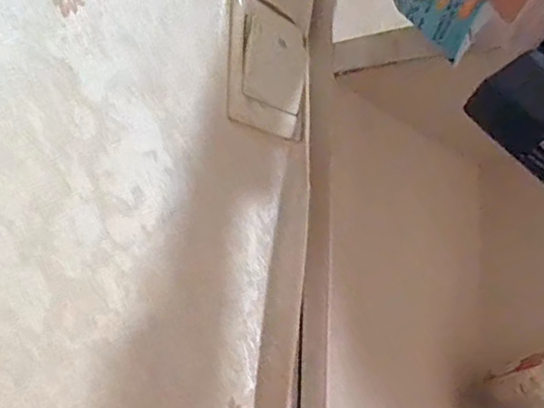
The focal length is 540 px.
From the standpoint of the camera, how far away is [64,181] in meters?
0.240

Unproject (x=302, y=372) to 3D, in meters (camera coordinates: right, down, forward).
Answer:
(0.022, 0.126, 0.399)

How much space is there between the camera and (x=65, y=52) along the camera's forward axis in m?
0.242

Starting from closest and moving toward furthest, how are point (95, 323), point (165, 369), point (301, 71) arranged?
point (95, 323) < point (165, 369) < point (301, 71)

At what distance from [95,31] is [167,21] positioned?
0.179ft

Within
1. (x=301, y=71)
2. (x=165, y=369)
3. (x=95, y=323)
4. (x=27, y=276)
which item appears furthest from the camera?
(x=301, y=71)

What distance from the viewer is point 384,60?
39.8 centimetres

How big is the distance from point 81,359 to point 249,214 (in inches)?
6.03

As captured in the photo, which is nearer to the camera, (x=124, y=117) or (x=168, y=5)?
(x=124, y=117)

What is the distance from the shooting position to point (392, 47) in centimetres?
39.5

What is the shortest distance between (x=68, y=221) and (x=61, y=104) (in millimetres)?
54

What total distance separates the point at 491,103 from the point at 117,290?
0.191m

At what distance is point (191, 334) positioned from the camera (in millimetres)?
305

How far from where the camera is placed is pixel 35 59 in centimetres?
22.9

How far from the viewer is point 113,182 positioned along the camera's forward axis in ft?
0.867

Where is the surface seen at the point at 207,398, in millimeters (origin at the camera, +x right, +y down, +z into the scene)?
(-39, 116, 315)

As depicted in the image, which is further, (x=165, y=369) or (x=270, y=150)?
(x=270, y=150)

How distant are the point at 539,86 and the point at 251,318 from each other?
0.214 meters

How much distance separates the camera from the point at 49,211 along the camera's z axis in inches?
9.16

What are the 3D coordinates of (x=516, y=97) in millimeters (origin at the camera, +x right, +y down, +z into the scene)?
(97, -42, 227)

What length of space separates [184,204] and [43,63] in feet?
0.361

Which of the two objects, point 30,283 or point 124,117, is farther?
point 124,117

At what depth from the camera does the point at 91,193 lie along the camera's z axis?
25.2 cm
